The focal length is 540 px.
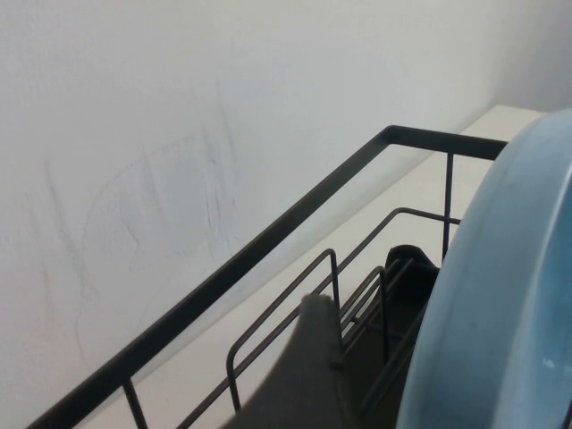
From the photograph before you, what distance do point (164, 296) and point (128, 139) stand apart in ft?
0.331

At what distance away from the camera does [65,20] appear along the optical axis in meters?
0.239

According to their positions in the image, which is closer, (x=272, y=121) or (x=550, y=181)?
(x=550, y=181)

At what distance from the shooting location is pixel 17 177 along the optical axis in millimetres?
244

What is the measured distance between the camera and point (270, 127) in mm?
356

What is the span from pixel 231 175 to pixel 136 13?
4.45 inches

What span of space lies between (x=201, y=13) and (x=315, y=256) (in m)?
0.205

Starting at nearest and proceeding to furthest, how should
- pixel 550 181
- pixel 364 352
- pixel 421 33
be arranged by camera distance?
pixel 550 181 → pixel 364 352 → pixel 421 33

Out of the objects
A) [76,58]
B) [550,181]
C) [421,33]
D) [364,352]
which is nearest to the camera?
[550,181]

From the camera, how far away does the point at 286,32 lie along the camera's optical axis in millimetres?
341

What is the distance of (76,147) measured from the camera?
0.260 meters

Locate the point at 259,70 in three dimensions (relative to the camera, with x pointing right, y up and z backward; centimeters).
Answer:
(-1.3, 9.3, -33.4)

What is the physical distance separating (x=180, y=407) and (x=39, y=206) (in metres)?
0.140

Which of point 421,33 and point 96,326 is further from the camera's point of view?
point 421,33

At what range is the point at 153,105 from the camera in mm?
285

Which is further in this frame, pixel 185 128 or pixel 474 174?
pixel 474 174

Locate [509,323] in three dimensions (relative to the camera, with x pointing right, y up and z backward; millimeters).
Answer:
(43, -19, -101)

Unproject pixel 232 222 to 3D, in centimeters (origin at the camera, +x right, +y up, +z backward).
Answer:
(-3.1, -0.1, -35.6)

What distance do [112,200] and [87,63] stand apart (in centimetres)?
7.0

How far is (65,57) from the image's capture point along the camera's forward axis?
0.801 ft

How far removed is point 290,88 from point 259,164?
2.14 inches

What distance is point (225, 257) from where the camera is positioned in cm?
36.0

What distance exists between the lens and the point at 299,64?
0.358m
